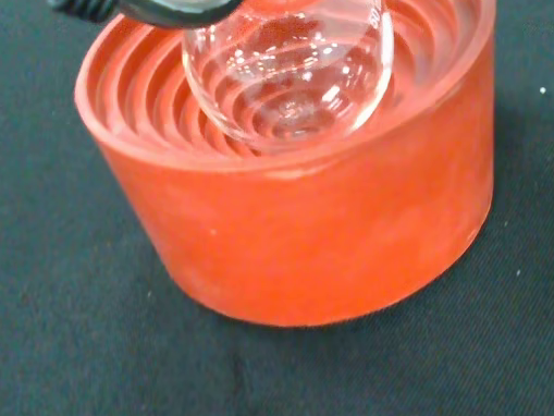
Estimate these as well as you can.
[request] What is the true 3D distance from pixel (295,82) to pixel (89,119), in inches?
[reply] ~1.7 inches
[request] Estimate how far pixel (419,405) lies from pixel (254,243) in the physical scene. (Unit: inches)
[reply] ~1.9 inches
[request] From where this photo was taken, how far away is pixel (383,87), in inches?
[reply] ~5.6 inches
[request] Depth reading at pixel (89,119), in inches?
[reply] ~5.4 inches
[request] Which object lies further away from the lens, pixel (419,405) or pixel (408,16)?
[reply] pixel (408,16)
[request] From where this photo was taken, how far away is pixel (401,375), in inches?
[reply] ~5.7 inches
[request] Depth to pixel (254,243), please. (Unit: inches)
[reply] ~5.2 inches
